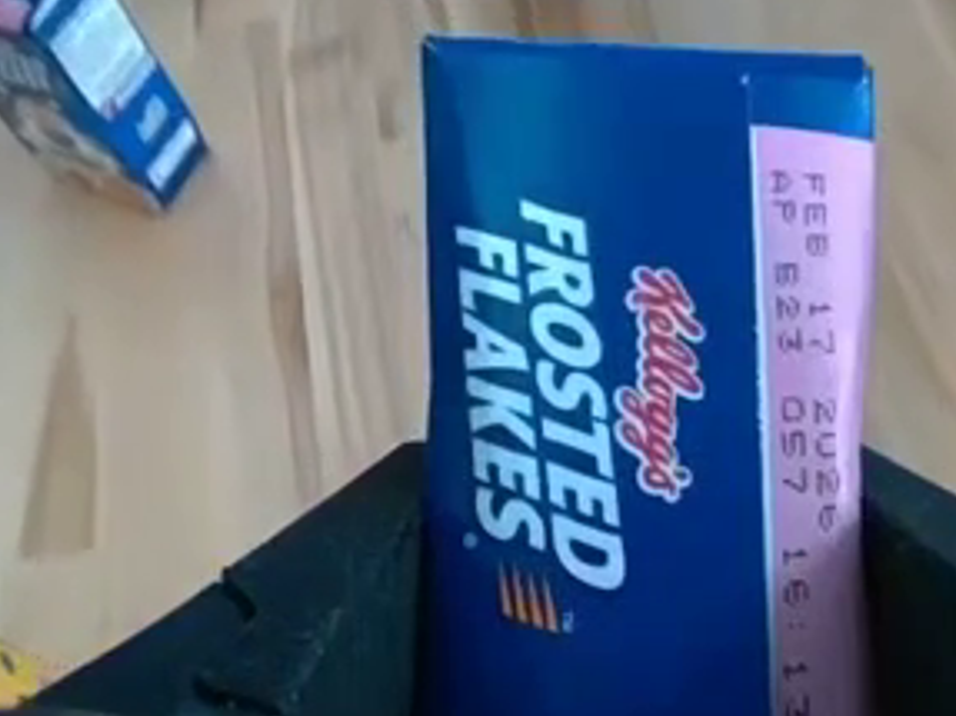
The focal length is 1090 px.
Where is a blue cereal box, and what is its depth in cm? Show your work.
Pixel: (641, 431)
Endpoints: (431, 460), (854, 467)
Size in the image = √((854 - 431)² + (467 - 460)²) = 423 px
Real size ≈ 3.5 cm
Distance = focal length × real size / size in the image = 1090 × 3.5 / 423 = 9.0 cm
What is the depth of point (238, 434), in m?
0.452
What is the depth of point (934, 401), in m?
0.427
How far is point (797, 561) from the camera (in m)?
0.088
